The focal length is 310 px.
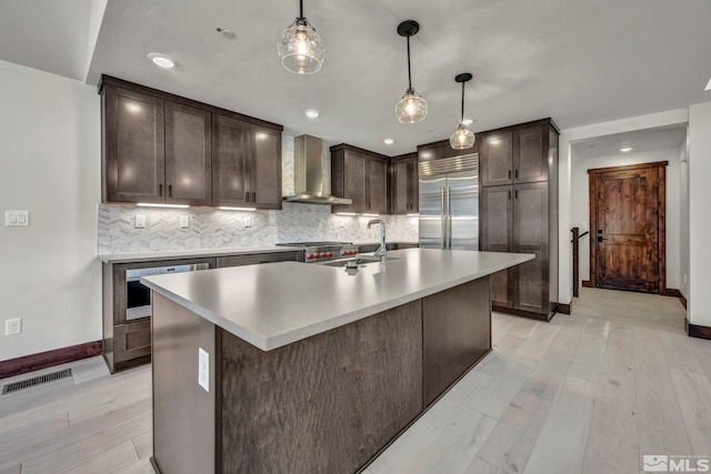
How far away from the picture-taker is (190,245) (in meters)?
3.36

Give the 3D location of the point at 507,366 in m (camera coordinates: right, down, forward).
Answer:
(1.26, 1.08, 2.54)

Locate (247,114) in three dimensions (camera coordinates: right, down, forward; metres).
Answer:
(-1.22, -1.38, 3.45)

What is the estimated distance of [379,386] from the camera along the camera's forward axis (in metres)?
1.54

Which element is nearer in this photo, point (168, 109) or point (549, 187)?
point (168, 109)

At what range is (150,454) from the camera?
1586 mm

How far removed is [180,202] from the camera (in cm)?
300

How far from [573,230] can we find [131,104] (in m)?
6.33

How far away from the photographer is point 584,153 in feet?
17.4

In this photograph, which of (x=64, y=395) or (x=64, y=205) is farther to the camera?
(x=64, y=205)

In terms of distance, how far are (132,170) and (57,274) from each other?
1.09 meters

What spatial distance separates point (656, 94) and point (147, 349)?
5.23m

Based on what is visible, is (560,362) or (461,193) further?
(461,193)

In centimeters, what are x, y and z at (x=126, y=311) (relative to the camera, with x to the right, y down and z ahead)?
(-186, 60, 248)

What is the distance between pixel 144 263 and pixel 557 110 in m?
4.36

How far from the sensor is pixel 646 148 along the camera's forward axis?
16.1 ft

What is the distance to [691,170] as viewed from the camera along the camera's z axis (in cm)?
325

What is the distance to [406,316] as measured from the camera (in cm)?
170

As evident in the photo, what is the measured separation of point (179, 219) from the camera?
327cm

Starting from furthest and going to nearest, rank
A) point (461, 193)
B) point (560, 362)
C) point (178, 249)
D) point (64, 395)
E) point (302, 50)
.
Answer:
point (461, 193)
point (178, 249)
point (560, 362)
point (64, 395)
point (302, 50)

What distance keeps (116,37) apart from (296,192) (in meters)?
2.54

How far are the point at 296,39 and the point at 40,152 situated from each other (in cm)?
263

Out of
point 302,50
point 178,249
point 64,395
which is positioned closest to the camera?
point 302,50
